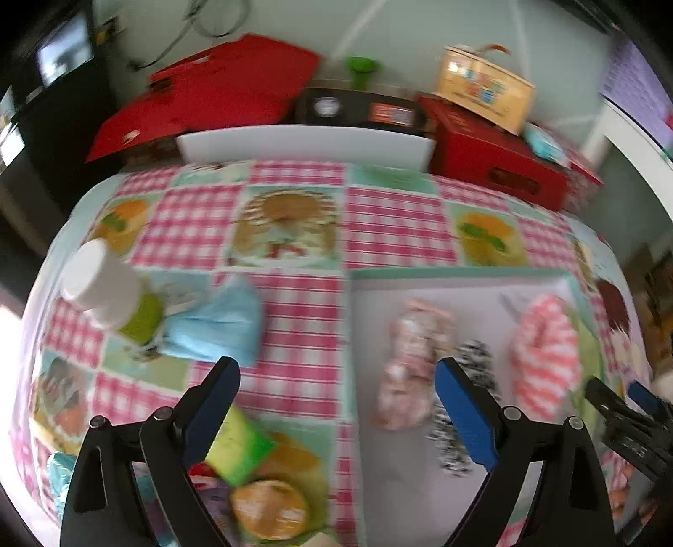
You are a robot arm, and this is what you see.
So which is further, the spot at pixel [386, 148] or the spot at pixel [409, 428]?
the spot at pixel [386, 148]
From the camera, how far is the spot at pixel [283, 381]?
~18.7 centimetres
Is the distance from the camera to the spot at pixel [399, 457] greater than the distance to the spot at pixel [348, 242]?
no
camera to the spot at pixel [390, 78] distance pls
~45.9 centimetres
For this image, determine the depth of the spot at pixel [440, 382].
~10.4 centimetres
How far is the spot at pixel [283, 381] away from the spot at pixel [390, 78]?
~66.1 centimetres
